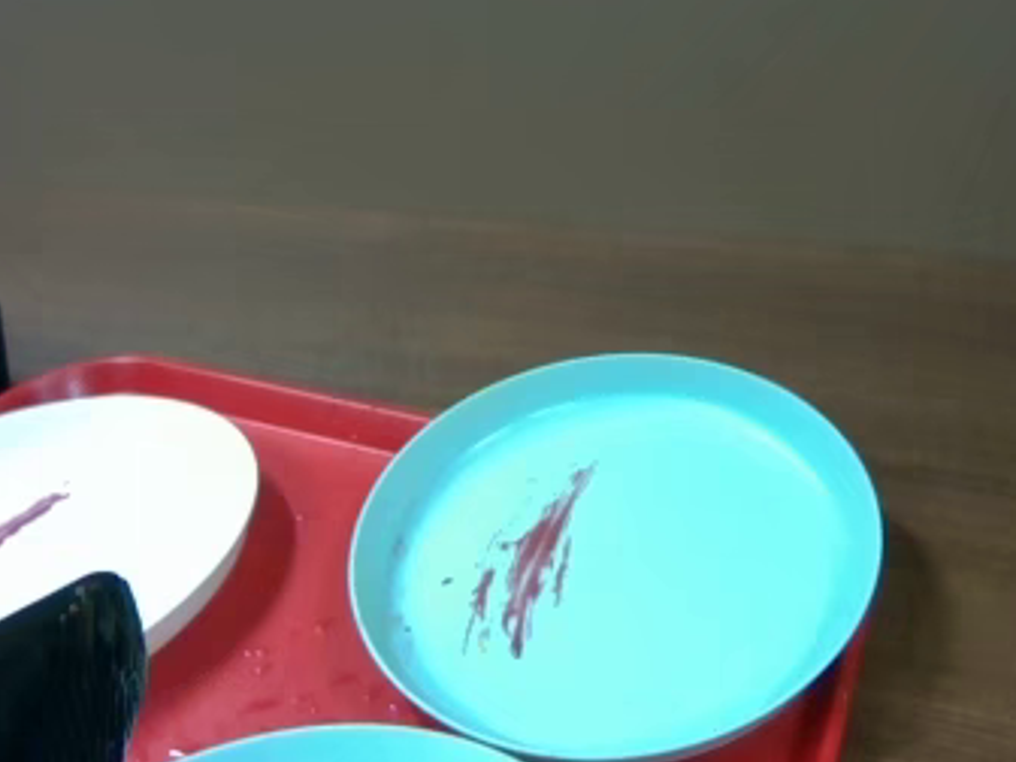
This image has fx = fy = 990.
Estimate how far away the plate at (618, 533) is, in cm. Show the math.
Physical span ≈ 18.0 cm
Opposite edges: (352, 560), (878, 560)
Span in the image = 878 - 352 = 526 px
Distance from the camera = focal length × physical span / span in the image = 990 × 18.0 / 526 = 33.9 cm
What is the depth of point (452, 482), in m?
0.389
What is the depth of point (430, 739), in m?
0.268
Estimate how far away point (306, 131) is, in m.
0.700
